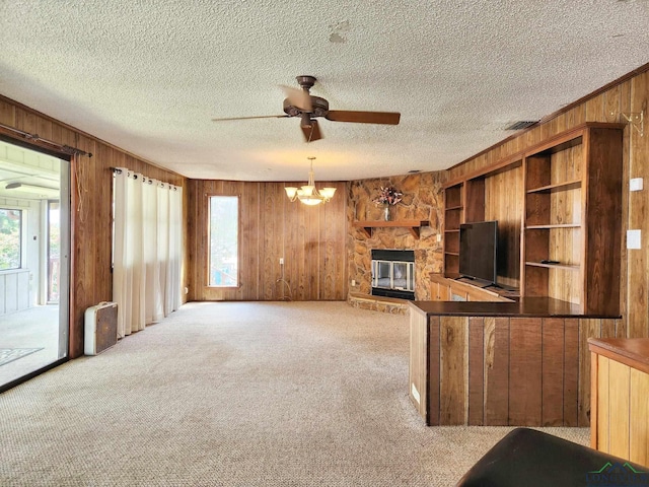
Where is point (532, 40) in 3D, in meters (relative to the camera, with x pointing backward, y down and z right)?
(-2.06, -1.16, 1.19)

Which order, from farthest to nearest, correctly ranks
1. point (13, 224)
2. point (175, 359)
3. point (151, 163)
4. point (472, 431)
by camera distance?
point (13, 224), point (151, 163), point (175, 359), point (472, 431)

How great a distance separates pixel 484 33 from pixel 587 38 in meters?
0.59

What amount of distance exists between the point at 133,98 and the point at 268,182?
14.9 ft

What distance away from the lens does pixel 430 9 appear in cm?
180

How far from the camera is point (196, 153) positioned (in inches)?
196

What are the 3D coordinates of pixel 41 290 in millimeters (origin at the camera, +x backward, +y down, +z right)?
(-7137, 931, -5594)

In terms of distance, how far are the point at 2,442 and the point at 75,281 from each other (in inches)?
77.6

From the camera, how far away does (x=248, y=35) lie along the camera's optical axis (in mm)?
2033

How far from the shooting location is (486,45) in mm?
2125

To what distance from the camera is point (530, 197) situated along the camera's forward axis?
3.53m

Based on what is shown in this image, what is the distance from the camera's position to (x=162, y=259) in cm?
594

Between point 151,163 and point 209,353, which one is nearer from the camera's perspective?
point 209,353

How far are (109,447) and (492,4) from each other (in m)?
3.33

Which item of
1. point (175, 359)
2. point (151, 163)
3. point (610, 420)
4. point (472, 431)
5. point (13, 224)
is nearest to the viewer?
point (610, 420)

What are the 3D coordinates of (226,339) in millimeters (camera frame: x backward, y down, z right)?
(-4738, 1256, -1282)

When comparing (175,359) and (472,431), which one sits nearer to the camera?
(472,431)

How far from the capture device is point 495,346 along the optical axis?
2.61 m

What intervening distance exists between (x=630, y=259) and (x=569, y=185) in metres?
0.88

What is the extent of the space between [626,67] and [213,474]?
3601 millimetres

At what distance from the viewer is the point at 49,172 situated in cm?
516

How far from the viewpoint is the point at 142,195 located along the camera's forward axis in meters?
5.22
